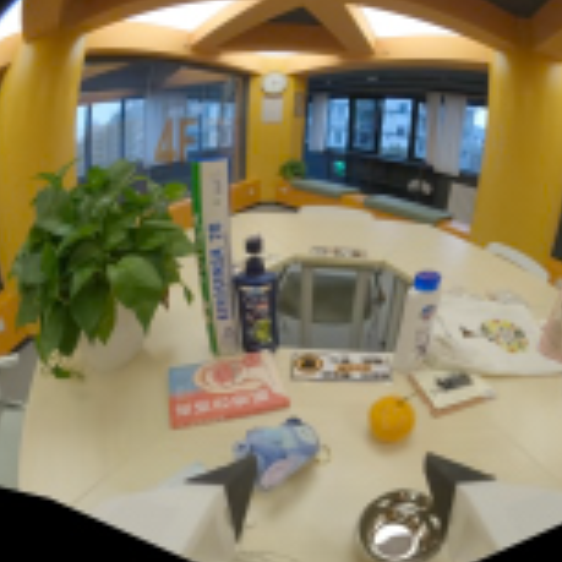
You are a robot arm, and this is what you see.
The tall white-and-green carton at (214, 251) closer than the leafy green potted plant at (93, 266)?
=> no
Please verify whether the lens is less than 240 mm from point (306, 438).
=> no
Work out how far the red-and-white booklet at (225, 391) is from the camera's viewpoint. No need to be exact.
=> The z-distance from the camera to the red-and-white booklet at (225, 391) is 543 mm.
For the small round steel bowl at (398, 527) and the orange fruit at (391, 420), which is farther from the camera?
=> When the small round steel bowl at (398, 527) and the orange fruit at (391, 420) are compared by camera distance, the farther is the orange fruit.
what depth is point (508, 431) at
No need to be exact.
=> The camera sees point (508, 431) at a depth of 411 mm.
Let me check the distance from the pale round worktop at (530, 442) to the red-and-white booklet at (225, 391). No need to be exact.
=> A straight line from the pale round worktop at (530, 442) to the red-and-white booklet at (225, 391) would be 559 mm long.
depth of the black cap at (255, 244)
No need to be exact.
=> The distance from the camera to the black cap at (255, 244) comes out to 565 mm.
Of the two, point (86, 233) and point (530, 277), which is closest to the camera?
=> For point (86, 233) versus point (530, 277), closer to the camera is point (86, 233).
